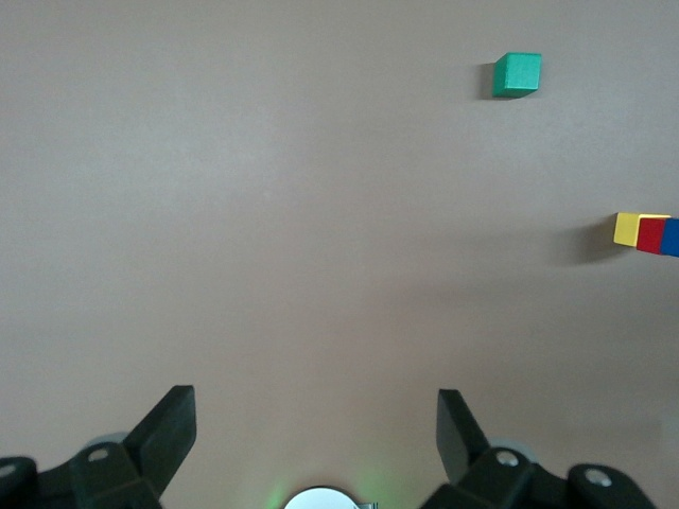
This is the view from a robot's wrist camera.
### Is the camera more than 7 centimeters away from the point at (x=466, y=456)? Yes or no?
yes

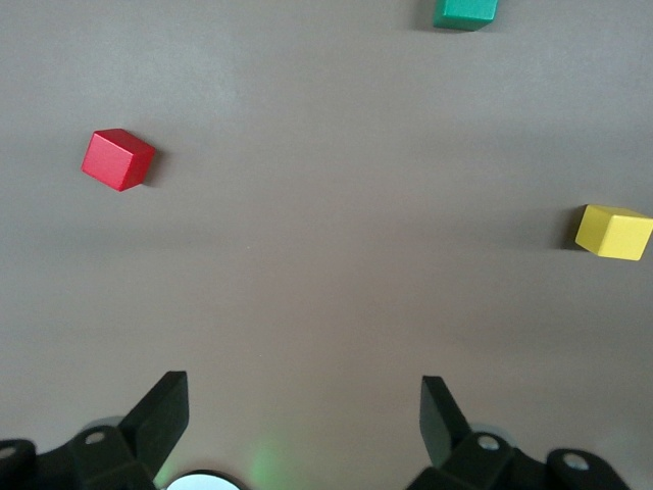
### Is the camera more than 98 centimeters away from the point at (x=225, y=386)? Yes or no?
no

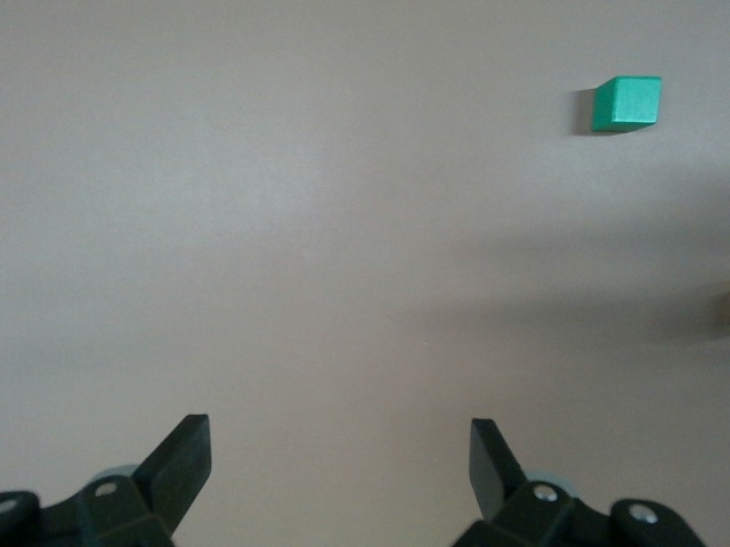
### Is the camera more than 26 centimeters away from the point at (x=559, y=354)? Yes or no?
yes

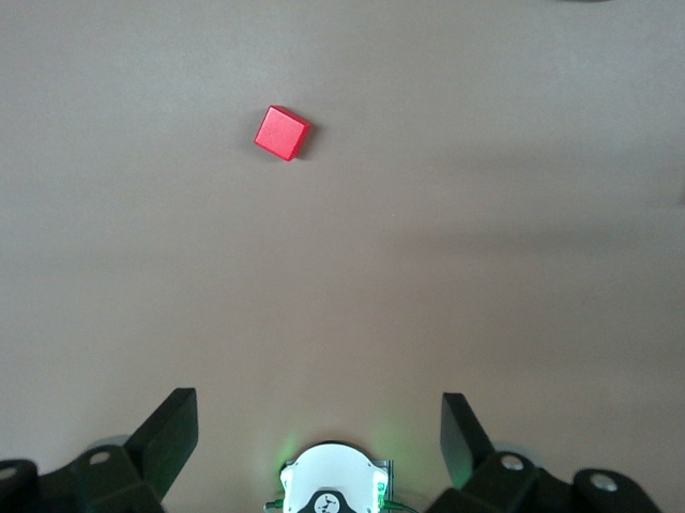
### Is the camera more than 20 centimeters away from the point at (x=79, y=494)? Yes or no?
no

